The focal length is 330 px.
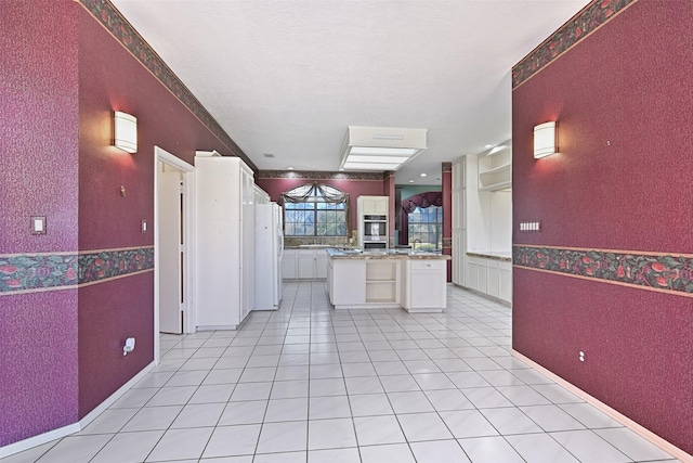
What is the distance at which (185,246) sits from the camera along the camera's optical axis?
3990 millimetres

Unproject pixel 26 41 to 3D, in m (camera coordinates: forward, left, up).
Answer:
(1.90, 1.84, 1.09)

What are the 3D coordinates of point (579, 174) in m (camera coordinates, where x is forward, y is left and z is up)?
(2.48, -1.75, 0.43)

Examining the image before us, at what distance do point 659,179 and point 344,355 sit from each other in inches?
109

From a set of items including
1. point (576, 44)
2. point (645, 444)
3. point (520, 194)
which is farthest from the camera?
point (520, 194)

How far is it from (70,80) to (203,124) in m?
2.39

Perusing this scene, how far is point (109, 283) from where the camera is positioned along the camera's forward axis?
238cm

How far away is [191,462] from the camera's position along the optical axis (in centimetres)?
176

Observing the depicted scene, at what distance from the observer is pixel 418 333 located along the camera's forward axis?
13.2 ft

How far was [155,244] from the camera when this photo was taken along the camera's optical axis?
306cm

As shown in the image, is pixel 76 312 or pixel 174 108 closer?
pixel 76 312

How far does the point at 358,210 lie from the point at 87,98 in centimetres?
683

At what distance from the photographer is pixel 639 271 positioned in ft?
6.65

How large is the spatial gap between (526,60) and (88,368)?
168 inches

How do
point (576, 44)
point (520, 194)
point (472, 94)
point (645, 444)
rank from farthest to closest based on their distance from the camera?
point (472, 94) → point (520, 194) → point (576, 44) → point (645, 444)

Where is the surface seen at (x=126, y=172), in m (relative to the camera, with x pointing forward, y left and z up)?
(2.60, 1.73, 0.46)

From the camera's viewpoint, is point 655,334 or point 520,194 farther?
point 520,194

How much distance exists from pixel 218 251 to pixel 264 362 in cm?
164

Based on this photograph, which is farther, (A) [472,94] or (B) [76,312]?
(A) [472,94]

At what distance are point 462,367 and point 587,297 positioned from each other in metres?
1.18

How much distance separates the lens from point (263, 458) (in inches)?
70.6

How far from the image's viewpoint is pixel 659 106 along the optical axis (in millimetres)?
1906

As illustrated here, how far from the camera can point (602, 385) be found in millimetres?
2289
